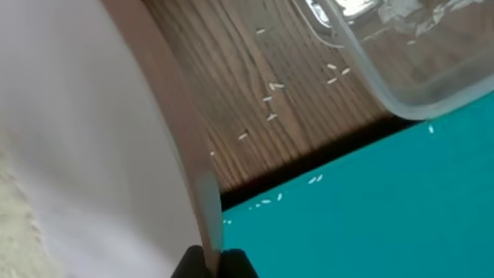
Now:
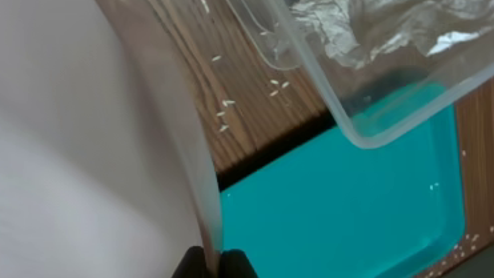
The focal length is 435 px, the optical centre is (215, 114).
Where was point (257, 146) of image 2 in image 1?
[314, 145]
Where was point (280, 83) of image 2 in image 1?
[339, 68]
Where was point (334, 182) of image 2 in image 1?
[415, 206]
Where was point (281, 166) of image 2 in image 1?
[344, 174]
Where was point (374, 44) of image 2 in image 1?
[440, 2]
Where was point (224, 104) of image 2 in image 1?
[271, 87]
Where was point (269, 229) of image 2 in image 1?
[331, 253]
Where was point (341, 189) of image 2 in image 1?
[425, 217]
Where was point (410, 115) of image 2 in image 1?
[477, 80]
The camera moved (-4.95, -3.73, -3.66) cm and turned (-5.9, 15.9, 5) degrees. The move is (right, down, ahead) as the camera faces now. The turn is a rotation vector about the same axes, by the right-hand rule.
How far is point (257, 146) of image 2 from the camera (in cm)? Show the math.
In image 1: (314, 145)
Lens distortion: small
Corrected for the turn = (314, 145) rotated by (5.9, -15.9, -5) degrees = (192, 96)
Disparity in x = 192 - 257 = -65 px
Pixels from centre = 192 - 215 = -23 px
Depth = (focal length · move right - pixels from centre · move ahead) / disparity = (435 · (-4.95) - (-23) · (-3.66)) / (-65) = (-2153.25 - 84.18) / (-65) = -2237.43 / (-65) = 34.4 cm
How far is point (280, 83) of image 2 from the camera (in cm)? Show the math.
In image 1: (339, 68)
Lens distortion: small
Corrected for the turn = (339, 68) rotated by (5.9, -15.9, -5) degrees = (210, 19)
Disparity in x = 210 - 280 = -70 px
Pixels from centre = 210 - 215 = -5 px
Depth = (focal length · move right - pixels from centre · move ahead) / disparity = (435 · (-4.95) - (-5) · (-3.66)) / (-70) = (-2153.25 - 18.3) / (-70) = -2171.55 / (-70) = 31.0 cm
